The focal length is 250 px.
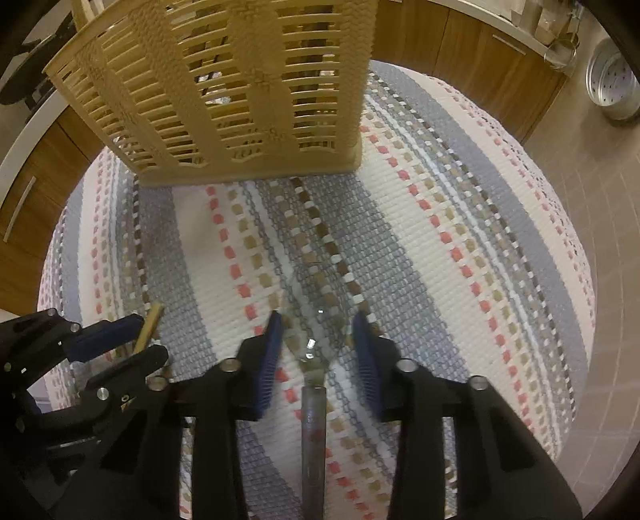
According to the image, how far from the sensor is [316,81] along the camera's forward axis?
0.09 meters

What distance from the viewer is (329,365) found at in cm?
12.3

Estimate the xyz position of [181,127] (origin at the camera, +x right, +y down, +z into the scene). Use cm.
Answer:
(-7.9, -7.7, 11.1)

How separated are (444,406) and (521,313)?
12.0 centimetres

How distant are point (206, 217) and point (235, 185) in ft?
0.10

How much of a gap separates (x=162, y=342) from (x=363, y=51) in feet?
0.63

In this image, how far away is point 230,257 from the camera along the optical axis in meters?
0.14

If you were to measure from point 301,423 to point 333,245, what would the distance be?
104 mm

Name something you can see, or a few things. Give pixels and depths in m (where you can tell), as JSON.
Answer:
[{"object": "striped mat", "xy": [460, 224], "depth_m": 0.145}, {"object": "slatted basket", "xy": [223, 87], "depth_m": 0.090}, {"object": "clear-bowled spoon", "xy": [316, 332]}]

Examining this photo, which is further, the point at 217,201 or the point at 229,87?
the point at 217,201

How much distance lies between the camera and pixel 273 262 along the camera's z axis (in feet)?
0.47

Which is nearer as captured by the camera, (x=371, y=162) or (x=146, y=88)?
(x=146, y=88)

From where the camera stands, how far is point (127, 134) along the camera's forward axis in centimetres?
10.7

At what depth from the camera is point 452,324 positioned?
5.00 inches

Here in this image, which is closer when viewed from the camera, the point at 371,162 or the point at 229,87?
the point at 229,87

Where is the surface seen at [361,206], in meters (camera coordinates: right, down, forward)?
(0.027, -0.035, 0.152)

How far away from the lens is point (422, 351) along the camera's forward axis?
123mm

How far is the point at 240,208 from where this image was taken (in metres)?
0.15
